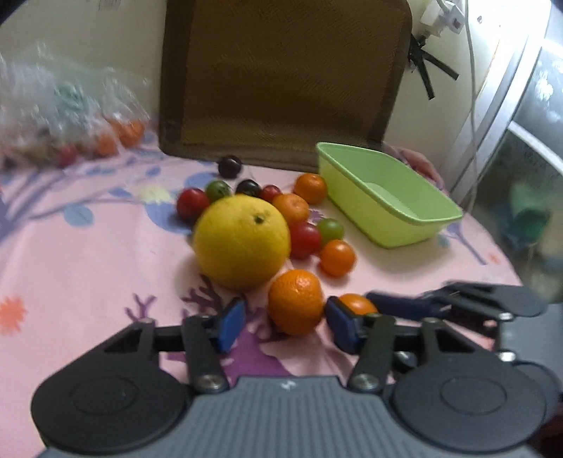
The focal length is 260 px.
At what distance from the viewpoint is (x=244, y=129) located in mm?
365

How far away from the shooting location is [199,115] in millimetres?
335

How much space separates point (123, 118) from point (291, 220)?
10.70 inches

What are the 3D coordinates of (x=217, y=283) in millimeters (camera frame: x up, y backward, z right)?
(-29, -179, -50)

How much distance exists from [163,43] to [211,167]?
0.199 m

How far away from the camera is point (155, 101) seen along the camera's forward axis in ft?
0.997

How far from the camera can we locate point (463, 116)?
1.584 ft

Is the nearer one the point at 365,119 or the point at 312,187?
the point at 312,187

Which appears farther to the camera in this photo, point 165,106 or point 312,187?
point 165,106

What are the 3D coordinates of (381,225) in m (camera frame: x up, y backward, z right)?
(0.017, -0.252, 0.094)

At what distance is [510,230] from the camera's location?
1.510 feet

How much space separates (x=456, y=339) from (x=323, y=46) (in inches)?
15.51

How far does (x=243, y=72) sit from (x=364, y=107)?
213mm

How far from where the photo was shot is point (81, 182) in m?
0.211

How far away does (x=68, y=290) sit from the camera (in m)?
0.130

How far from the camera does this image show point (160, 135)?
0.327m

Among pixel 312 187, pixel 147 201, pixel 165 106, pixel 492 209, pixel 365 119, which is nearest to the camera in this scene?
pixel 147 201

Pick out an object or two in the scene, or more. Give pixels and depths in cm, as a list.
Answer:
- pink cloth (88, 268): 14.9 cm
- mandarin (296, 305): 14.4 cm
